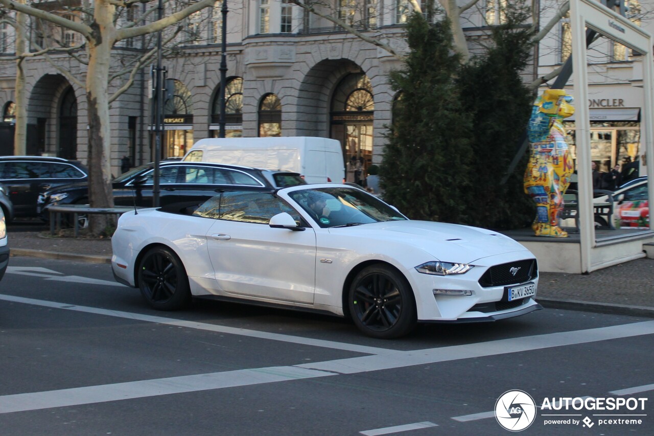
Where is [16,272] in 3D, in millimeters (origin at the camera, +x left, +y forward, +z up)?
(4812, 11953, -846)

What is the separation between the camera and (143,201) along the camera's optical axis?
1798 centimetres

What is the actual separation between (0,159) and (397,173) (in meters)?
11.4

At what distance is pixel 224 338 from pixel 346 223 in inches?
65.9

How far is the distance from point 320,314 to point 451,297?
6.45ft

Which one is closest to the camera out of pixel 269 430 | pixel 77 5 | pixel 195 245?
pixel 269 430

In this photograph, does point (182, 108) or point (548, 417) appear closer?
point (548, 417)

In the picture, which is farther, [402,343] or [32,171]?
[32,171]

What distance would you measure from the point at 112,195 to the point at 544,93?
985cm

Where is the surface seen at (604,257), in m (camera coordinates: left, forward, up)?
(-4.33, 12.06, -0.62)

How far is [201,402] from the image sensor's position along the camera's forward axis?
207 inches

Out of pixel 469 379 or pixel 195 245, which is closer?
pixel 469 379

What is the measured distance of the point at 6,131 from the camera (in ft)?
117

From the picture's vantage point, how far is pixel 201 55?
38.8 m

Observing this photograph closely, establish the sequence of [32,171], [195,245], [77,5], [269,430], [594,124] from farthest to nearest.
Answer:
[77,5]
[594,124]
[32,171]
[195,245]
[269,430]

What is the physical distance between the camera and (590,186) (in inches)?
451

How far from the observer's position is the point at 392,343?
23.4 feet

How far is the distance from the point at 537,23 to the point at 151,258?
11.1m

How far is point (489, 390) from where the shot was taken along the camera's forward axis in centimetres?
561

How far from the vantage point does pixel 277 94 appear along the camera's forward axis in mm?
35969

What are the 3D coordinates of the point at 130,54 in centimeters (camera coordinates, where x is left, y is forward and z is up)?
(994, 3897, 825)

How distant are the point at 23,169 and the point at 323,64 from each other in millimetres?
18168

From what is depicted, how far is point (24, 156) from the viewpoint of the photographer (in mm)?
19875
